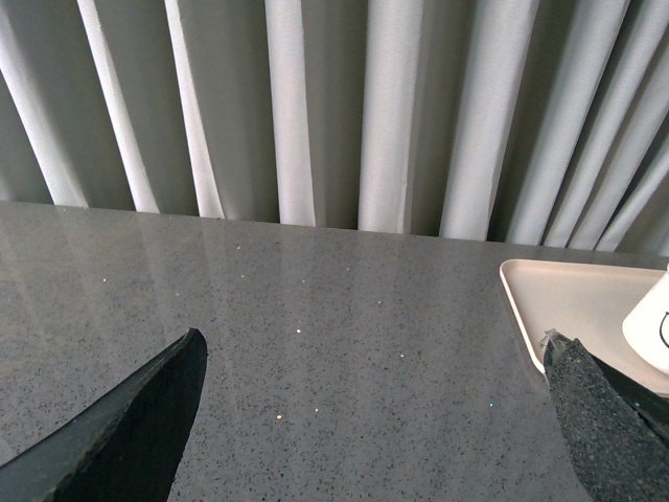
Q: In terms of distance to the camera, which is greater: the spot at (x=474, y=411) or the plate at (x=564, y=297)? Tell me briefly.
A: The plate at (x=564, y=297), I'd say.
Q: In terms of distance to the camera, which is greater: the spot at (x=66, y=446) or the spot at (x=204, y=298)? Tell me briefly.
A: The spot at (x=204, y=298), I'd say.
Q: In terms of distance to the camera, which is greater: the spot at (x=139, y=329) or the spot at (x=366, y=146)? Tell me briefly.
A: The spot at (x=366, y=146), I'd say.
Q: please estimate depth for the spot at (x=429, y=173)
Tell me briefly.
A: 62.7 cm.
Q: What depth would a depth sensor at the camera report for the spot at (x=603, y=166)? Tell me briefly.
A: Roughly 56.2 cm from the viewpoint.
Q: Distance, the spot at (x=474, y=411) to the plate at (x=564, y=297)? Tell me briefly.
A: Best guess: 24.4 cm.
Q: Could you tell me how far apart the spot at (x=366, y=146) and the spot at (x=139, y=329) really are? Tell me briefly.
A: roughly 38.0 cm
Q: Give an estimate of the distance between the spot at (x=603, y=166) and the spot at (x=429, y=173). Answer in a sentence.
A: The distance is about 23.3 cm.
